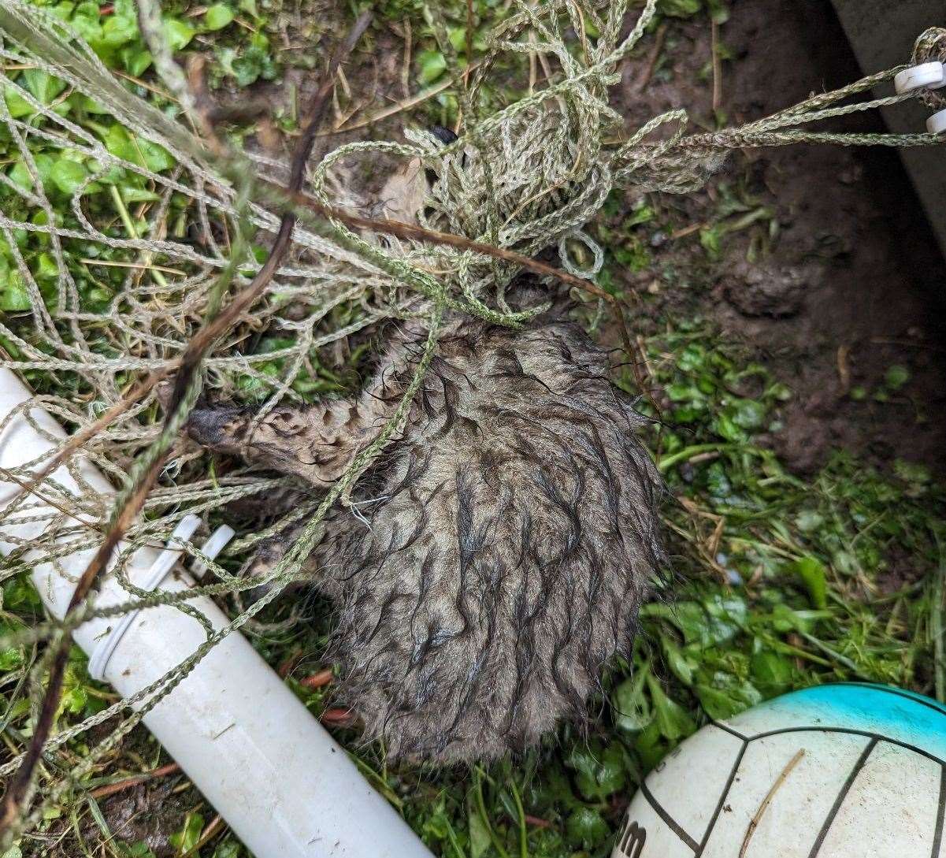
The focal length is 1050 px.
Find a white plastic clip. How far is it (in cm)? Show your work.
Position in the image: (154, 582)
Opposite edges: (88, 669), (224, 525)
Apparent size = √((224 − 88)² + (669 − 525)²) = 198 px
True size ≈ 8.3 cm
Depth = focal length × true size ÷ apparent size = 1050 × 8.3 ÷ 198 = 44.0 cm
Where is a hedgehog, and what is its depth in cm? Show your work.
Position in the image: (469, 529)
Opposite edges: (389, 208), (484, 757)
Apparent size = √((484 − 389)² + (757 − 208)²) = 557 px
True size ≈ 21.4 cm
Depth = focal length × true size ÷ apparent size = 1050 × 21.4 ÷ 557 = 40.3 cm
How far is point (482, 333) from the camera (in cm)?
42.7
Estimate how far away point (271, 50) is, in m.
0.49
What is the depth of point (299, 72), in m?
0.50
